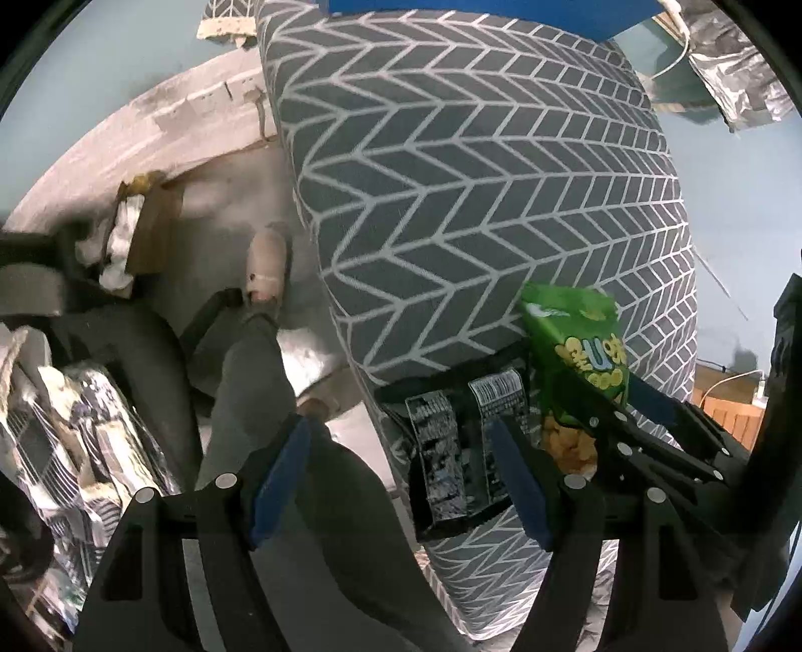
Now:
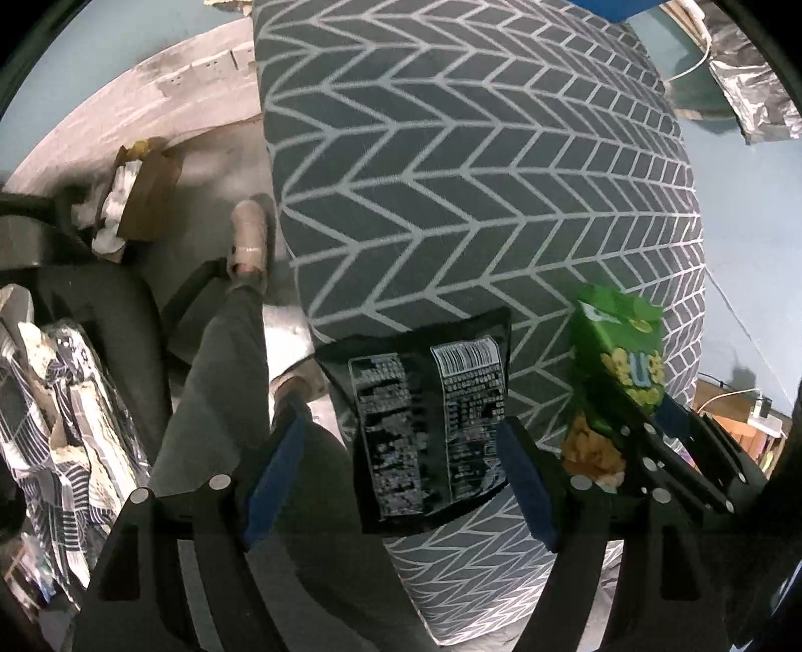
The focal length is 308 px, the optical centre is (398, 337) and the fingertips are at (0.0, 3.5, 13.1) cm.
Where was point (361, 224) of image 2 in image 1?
[403, 284]
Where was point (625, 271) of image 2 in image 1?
[621, 291]
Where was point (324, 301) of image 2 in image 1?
[378, 352]
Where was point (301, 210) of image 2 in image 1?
[351, 275]
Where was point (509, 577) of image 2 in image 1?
[537, 568]
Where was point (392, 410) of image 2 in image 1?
[443, 436]
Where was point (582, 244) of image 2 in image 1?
[583, 275]
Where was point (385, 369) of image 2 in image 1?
[435, 404]
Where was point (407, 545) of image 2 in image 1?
[449, 546]
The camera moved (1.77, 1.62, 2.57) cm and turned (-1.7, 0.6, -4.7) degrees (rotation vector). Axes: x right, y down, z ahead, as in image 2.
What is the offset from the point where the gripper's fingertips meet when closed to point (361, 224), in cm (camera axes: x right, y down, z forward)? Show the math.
Same point in image 1: (403, 284)
Lens distortion: too large to triangulate
Estimated depth ≈ 11.8 cm
Right of the camera ≈ -1.5 cm
Down from the camera ≈ -4.5 cm
Offset = (right, down, depth) - fingertips = (-1.5, -4.5, 11.8) - (0.0, 3.5, 13.1) = (-1.5, -8.0, -1.3) cm
If I closed now, would that point be between the fingertips? no
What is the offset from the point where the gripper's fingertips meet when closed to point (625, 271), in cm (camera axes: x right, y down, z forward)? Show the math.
Same point in image 1: (621, 291)
Lens distortion: too large to triangulate
Estimated depth ≈ 14.7 cm
Right of the camera ≈ 13.8 cm
Down from the camera ≈ -4.0 cm
Offset = (right, down, depth) - fingertips = (13.8, -4.0, 14.7) - (0.0, 3.5, 13.1) = (13.8, -7.5, 1.6) cm
If I closed now, would that point be between the fingertips? no
